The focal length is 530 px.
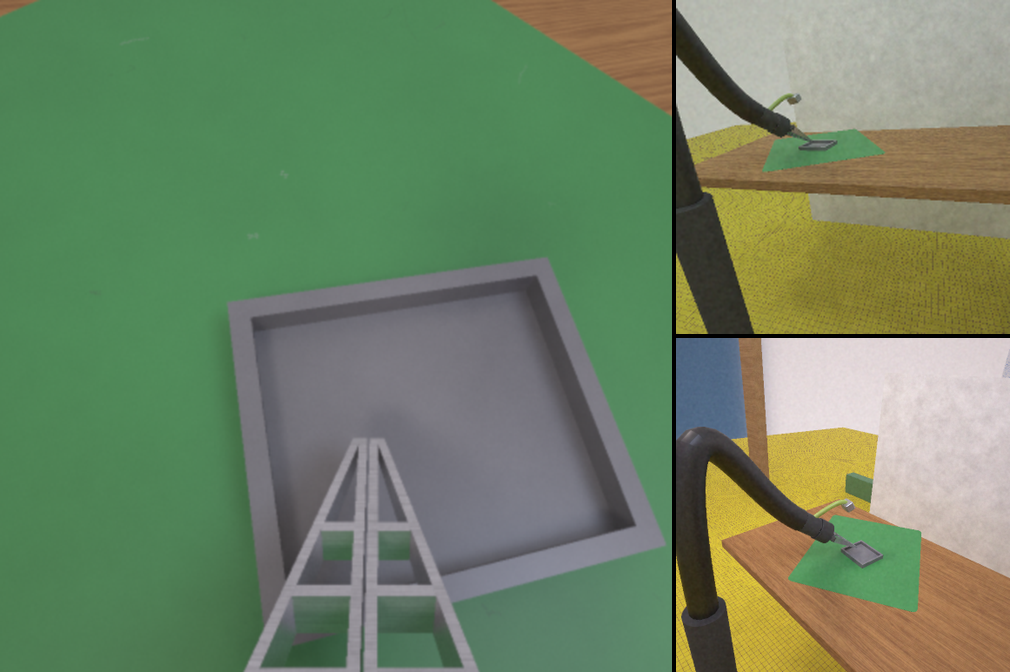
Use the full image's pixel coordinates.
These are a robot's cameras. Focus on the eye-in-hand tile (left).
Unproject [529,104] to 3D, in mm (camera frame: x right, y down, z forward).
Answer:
(81, -97, 215)

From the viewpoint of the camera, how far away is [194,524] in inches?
5.75

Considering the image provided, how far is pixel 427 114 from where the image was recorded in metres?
0.210

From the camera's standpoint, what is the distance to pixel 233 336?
154 millimetres

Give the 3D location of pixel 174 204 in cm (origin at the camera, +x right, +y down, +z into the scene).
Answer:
(-5.5, -4.6, 18.7)

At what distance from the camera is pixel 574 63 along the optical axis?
0.228m

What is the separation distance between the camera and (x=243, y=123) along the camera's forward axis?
0.204 m

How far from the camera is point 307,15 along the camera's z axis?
231 millimetres

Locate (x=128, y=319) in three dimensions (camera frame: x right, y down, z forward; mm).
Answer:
(-63, -5, 169)

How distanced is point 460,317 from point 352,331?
35mm

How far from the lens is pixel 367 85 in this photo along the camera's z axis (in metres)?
0.215

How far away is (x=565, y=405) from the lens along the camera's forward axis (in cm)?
15.9

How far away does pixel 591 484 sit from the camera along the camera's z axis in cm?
15.0
